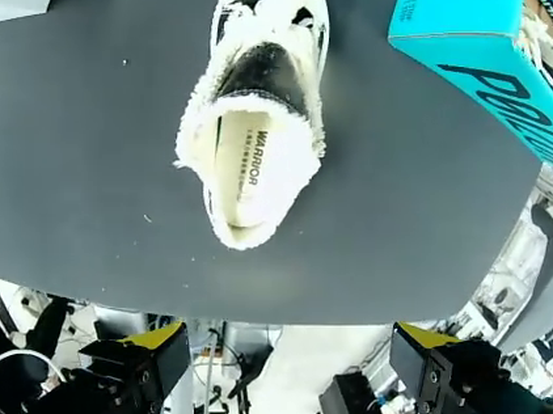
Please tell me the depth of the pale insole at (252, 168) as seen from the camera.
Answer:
It's roughly 25.2 centimetres from the lens.
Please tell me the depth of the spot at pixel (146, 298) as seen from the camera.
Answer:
It's roughly 32.7 centimetres from the lens.
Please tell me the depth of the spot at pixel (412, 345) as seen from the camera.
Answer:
It's roughly 8.2 centimetres from the lens.
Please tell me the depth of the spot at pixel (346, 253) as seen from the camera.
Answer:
It's roughly 34.4 centimetres from the lens.
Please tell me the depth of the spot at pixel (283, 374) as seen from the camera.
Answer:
It's roughly 176.1 centimetres from the lens.
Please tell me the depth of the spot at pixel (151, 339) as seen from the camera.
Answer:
It's roughly 8.1 centimetres from the lens.
